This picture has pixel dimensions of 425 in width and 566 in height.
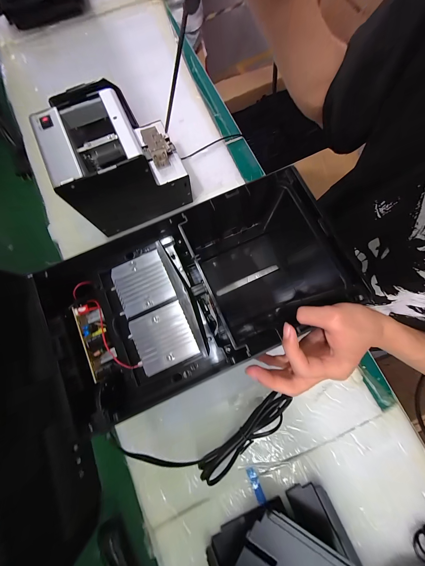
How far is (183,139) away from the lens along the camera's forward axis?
42.9 cm

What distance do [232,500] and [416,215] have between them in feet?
1.44

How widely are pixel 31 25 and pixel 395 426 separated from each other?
1152mm

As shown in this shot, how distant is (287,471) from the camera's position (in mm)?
303

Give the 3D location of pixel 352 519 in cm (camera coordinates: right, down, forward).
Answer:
(20.5, 34.7, 29.3)

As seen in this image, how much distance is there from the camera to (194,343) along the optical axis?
237 millimetres

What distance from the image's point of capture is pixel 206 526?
288 mm

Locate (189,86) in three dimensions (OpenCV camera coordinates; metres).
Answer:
(-0.051, -0.437, 0.443)

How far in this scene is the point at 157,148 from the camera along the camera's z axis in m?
0.31

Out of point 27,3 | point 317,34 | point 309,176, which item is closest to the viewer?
point 317,34

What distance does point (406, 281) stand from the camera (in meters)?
0.22

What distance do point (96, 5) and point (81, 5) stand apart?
3.6 centimetres

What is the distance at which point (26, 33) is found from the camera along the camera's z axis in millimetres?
492

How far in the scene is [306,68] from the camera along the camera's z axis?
0.24 meters

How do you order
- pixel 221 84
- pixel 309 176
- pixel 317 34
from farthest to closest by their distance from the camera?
pixel 221 84 > pixel 309 176 > pixel 317 34

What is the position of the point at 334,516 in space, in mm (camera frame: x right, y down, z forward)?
(183, 350, 298)

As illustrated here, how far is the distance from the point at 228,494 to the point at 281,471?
8.6 centimetres

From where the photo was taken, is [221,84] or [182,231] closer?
[182,231]

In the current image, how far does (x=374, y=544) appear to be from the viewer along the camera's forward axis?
28.4 centimetres

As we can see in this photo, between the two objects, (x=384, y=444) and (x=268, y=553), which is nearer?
(x=268, y=553)

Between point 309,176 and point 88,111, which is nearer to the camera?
point 88,111

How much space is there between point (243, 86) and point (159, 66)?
20.30 inches

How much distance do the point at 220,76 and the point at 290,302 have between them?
185.9 cm
